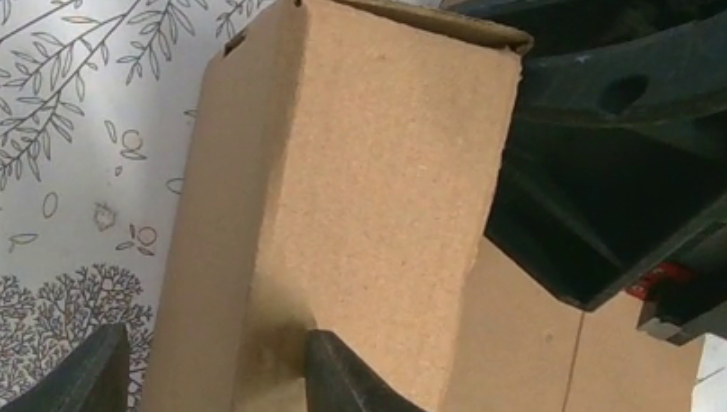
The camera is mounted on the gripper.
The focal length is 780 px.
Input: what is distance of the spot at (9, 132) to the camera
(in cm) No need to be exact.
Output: 21 cm, roughly.
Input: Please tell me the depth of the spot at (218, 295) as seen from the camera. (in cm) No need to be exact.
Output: I'd say 16 cm.
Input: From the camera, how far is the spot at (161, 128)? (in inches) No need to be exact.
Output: That's 9 in.
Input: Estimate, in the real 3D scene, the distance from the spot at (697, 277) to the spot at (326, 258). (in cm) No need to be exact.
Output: My estimate is 8 cm.
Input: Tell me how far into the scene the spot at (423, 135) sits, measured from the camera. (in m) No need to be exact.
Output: Roughly 0.16 m from the viewpoint.
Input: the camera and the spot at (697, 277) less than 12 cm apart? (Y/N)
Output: N
